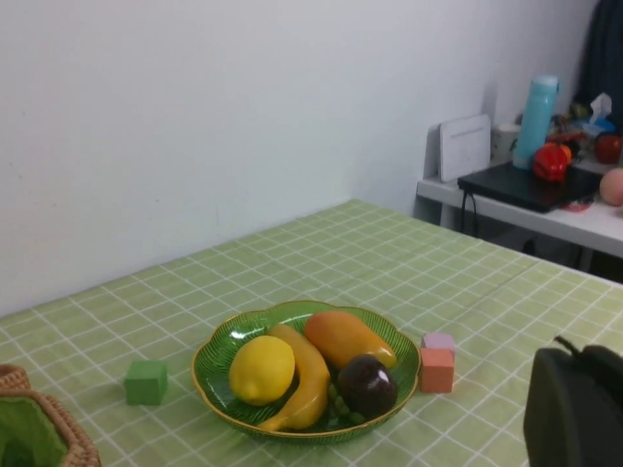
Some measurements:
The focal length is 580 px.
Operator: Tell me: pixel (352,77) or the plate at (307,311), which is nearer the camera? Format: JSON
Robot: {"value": "plate at (307,311)"}
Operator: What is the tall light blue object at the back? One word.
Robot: Bottle
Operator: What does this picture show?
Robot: A green bowl of fruit sits on a pale green table, with small colored blocks beside it and part of a dark gripper at the right edge.
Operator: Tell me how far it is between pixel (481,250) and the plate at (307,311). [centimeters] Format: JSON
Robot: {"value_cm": 43.2}
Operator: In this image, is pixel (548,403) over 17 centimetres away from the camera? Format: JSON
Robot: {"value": false}
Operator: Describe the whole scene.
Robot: A pale green table with a grid pattern holds a shallow green dish of fruit, with a green block on one side and reddish and pink blocks on the other. Part of a woven basket is at the lower left, and a dark gripper shows at the lower right. Behind the table are a plain white wall and a white desk with a light blue bottle and other items.
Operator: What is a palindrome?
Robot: It is a word or phrase that reads the same forwards and backwards, such as "level".
